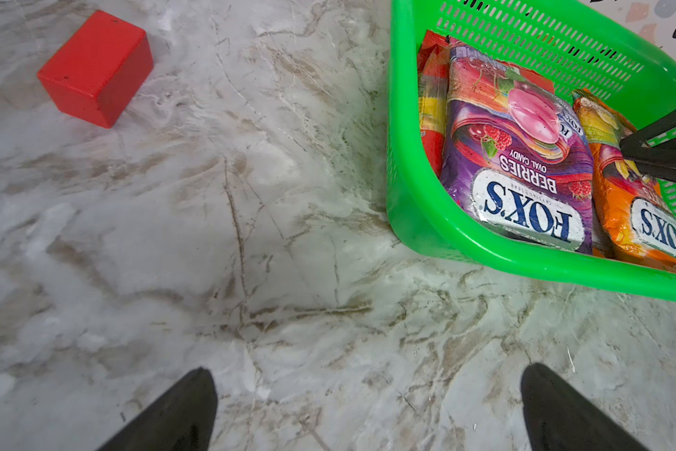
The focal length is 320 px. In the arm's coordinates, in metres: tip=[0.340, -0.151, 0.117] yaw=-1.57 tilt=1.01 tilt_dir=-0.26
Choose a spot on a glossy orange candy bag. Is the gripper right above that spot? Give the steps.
Glossy orange candy bag: at (651, 241)
Spot straight below the gripper: (298, 384)
Error right in the image ≈ 0.224 m
Error up in the image ≈ 0.084 m
Image right, in the arm's axes = (cos(yaw), sin(yaw)) = (cos(-1.57), sin(-1.57)) = (0.001, -1.000)
Image up, in the arm's axes = (-sin(yaw), cos(yaw)) = (1.000, 0.001)
Move = error right · image right + error up · image up = 0.224 · (0.001, -1.000) + 0.084 · (1.000, 0.001) = (0.084, -0.224) m
Goal = tip + move = (0.340, -0.151) + (0.084, -0.224) = (0.424, -0.375) m
Distance to move = √(0.084² + (-0.224)²) = 0.239 m
Lined up (within 0.02 m)? 0.239 ≥ 0.02, so no
